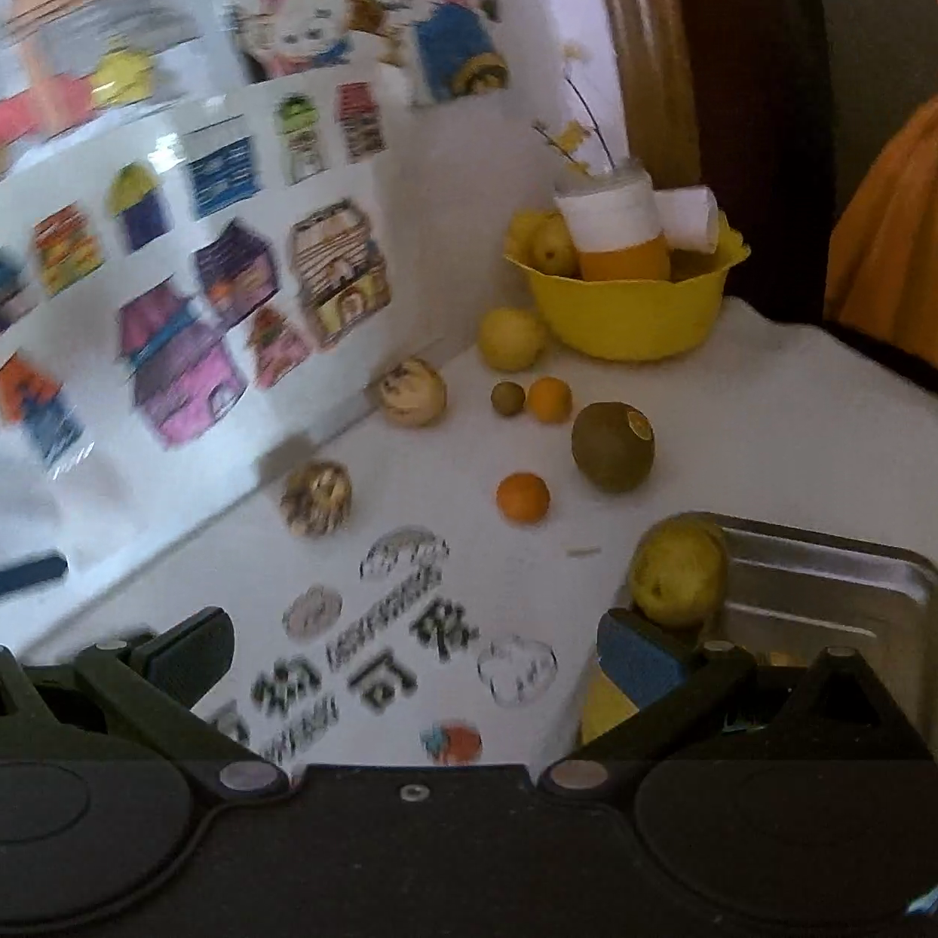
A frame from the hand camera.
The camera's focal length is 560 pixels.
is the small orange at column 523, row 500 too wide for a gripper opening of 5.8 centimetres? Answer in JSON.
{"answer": false}
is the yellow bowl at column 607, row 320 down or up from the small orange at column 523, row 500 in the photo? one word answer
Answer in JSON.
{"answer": "up"}
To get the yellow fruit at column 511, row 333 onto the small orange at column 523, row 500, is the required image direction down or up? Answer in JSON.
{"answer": "down"}
